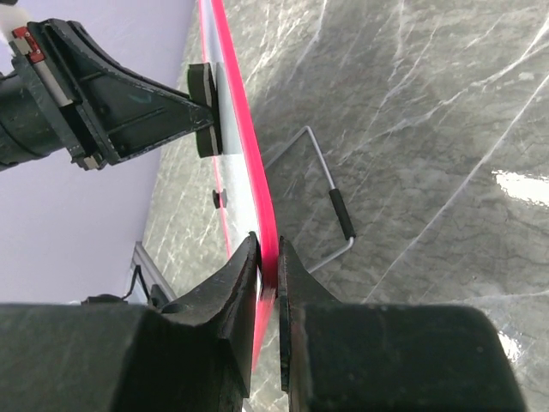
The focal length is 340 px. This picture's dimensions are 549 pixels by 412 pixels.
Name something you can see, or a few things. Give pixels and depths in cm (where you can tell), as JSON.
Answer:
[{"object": "table", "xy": [428, 129], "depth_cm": 26.6}, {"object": "whiteboard", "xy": [236, 119]}]

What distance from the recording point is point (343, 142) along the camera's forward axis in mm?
335

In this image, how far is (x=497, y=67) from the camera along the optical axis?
0.231 m

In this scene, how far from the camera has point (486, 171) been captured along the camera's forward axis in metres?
0.228

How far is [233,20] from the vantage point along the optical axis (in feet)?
1.872

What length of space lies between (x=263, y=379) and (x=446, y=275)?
25.2 cm

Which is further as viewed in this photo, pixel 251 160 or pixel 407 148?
pixel 407 148

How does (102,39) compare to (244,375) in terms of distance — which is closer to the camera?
(244,375)

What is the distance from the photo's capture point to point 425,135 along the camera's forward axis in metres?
0.267

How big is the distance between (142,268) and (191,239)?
26.5cm

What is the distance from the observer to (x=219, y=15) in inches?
7.52

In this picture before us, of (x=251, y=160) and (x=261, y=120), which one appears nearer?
(x=251, y=160)

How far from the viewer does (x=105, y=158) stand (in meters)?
0.248

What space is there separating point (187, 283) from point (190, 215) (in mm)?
121

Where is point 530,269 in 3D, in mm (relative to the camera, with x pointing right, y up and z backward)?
(150, -39, -201)

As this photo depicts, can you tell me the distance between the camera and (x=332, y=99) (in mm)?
355

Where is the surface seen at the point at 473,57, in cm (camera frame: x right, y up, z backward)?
(14.1, 10.8, -24.5)

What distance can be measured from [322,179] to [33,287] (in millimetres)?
742
